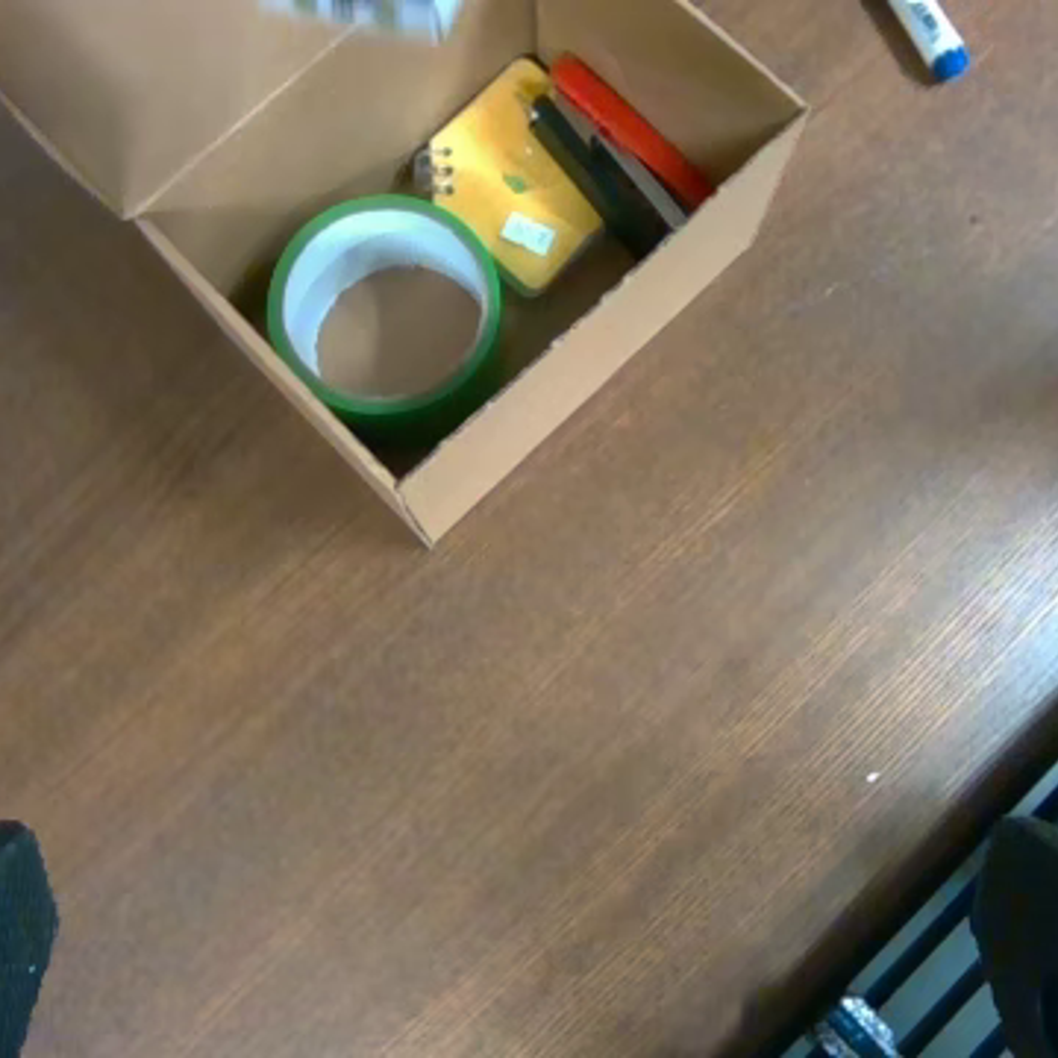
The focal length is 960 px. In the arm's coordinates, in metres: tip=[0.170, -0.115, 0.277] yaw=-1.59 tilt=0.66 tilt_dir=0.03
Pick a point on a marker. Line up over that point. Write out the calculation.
Marker: pixel (930, 48)
Where the gripper would land: (548, 760)
Error right in the image: about 0.168 m
Error up in the image: about 0.309 m
Image right, in the arm's axes = (cos(yaw), sin(yaw)) = (cos(-1.59), sin(-1.59)) = (-0.019, -1.000)
Image up, in the arm's axes = (-sin(yaw), cos(yaw)) = (1.000, -0.019)
Move = error right * image right + error up * image up = 0.168 * (-0.019, -1.000) + 0.309 * (1.000, -0.019) = (0.306, -0.174) m
Goal = tip + move = (0.170, -0.115) + (0.306, -0.174) = (0.476, -0.289) m
Distance to move = sqrt(0.306^2 + (-0.174)^2) = 0.352 m
Lined up to begin with (within 0.02 m)? 0.352 >= 0.02, so no
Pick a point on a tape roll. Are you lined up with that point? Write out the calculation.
Tape roll: pixel (383, 233)
Where the gripper would land: (548, 760)
Error right in the image: about -0.067 m
Error up in the image: about 0.208 m
Image right, in the arm's axes = (cos(yaw), sin(yaw)) = (cos(-1.59), sin(-1.59)) = (-0.019, -1.000)
Image up, in the arm's axes = (-sin(yaw), cos(yaw)) = (1.000, -0.019)
Move = error right * image right + error up * image up = -0.067 * (-0.019, -1.000) + 0.208 * (1.000, -0.019) = (0.209, 0.063) m
Goal = tip + move = (0.170, -0.115) + (0.209, 0.063) = (0.379, -0.052) m
Distance to move = sqrt(0.209^2 + 0.063^2) = 0.218 m
Lined up (within 0.02 m)? 0.218 >= 0.02, so no
